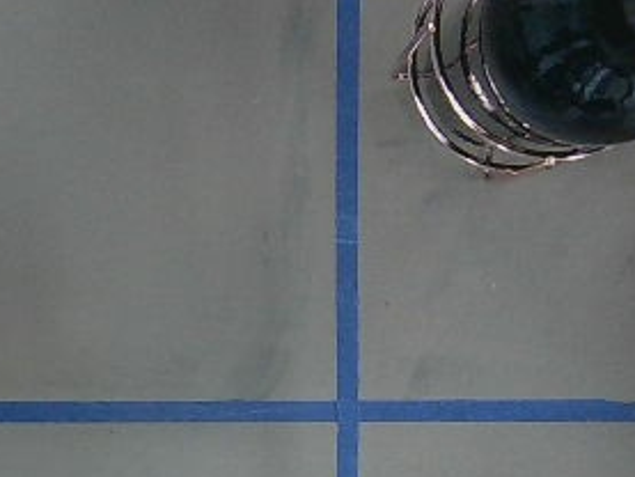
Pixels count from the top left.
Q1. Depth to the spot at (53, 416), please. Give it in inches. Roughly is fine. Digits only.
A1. 19

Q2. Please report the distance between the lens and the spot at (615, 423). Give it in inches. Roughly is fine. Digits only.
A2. 19

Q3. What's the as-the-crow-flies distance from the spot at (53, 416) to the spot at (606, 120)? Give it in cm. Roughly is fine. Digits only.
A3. 28

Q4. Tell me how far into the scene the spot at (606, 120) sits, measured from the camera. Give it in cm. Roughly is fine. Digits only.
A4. 32

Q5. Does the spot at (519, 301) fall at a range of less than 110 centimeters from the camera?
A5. yes

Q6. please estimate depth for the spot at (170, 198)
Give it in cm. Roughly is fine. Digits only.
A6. 48

